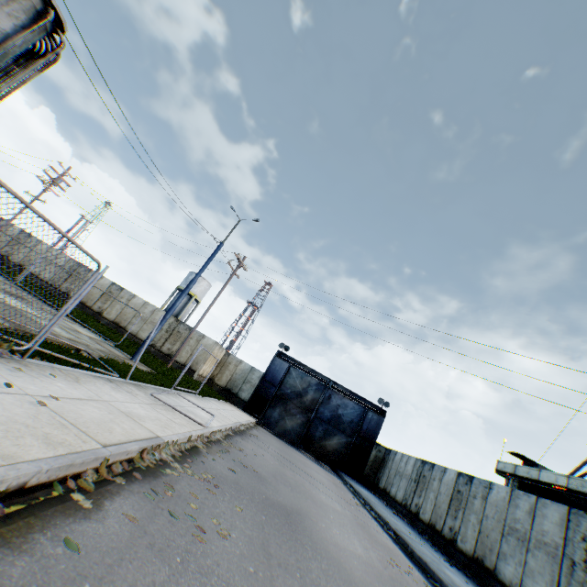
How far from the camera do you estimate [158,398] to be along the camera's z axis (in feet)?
29.2

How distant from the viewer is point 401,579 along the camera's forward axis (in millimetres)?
6594

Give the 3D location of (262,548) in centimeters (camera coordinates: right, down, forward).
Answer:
(-44, 369, 425)

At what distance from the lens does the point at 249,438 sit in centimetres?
1370

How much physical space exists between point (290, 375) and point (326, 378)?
10.9ft

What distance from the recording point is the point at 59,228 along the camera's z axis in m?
4.80

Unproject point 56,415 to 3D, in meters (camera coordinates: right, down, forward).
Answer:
(-3.20, 1.65, 3.96)

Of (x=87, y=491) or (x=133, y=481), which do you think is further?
(x=133, y=481)

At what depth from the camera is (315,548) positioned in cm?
541

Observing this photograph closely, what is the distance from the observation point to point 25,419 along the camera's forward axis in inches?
134

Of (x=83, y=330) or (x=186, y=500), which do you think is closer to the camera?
(x=186, y=500)

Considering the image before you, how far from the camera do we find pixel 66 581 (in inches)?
82.2

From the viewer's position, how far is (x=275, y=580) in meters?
3.65

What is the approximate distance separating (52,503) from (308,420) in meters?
24.7

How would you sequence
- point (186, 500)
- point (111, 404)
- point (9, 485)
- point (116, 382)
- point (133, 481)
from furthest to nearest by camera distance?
point (116, 382) → point (111, 404) → point (186, 500) → point (133, 481) → point (9, 485)

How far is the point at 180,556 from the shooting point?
3.05 meters

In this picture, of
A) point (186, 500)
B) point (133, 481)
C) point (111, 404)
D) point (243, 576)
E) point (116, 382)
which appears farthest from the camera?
point (116, 382)

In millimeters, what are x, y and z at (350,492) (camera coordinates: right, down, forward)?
(3210, 11121, 16438)

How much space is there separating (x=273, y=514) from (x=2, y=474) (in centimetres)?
496

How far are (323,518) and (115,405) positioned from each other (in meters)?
5.97

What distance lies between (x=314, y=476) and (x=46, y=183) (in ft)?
96.5

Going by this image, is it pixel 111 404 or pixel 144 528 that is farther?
pixel 111 404

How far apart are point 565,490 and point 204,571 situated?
25150mm
